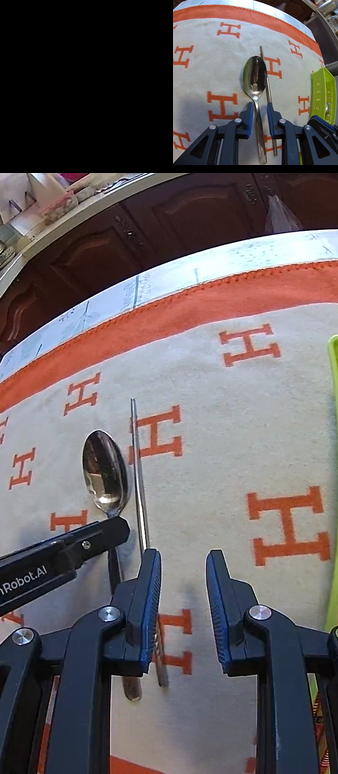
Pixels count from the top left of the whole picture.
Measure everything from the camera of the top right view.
Any idea how far the metal spoon @ (255,76) is from the orange-and-cream cloth @ (205,73)? Tell me briefly. Answer: Roughly 3.1 in in a straight line.
What's the z-distance of the metal spoon @ (255,76) from the camera? Tell me briefly. Answer: Approximately 4.6 in.
Give me the depth of the orange-and-cream cloth @ (205,73). Tell me briefly. Answer: Roughly 4.4 in.
